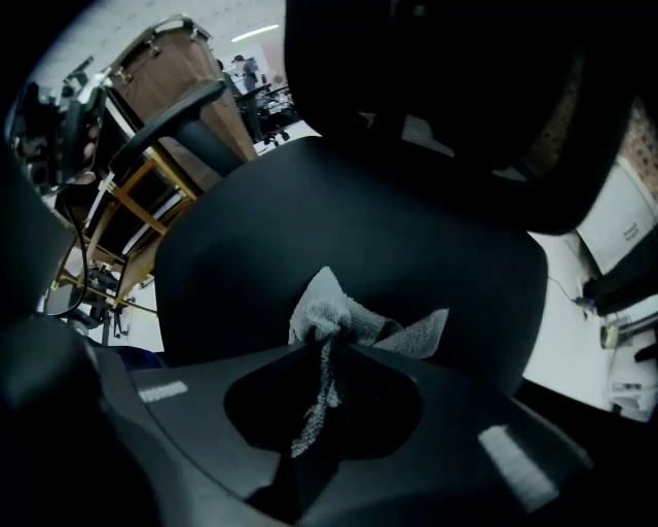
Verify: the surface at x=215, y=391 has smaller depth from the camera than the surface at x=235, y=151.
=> Yes
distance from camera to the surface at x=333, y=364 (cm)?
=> 9.9
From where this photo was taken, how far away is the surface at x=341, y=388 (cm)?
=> 9.2
